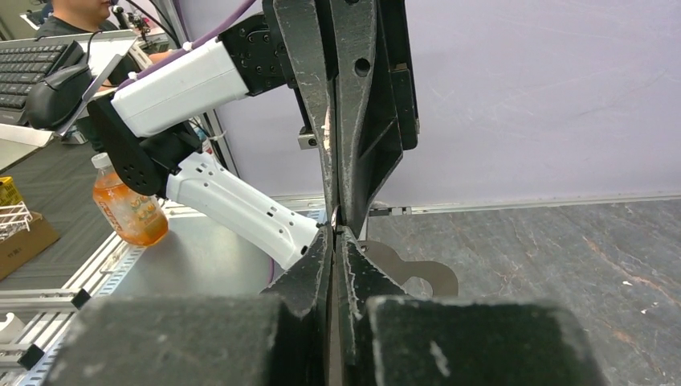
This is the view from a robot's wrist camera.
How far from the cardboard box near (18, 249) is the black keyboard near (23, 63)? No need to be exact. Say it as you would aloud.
two hundred fourteen centimetres
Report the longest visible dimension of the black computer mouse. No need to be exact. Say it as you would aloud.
ten centimetres
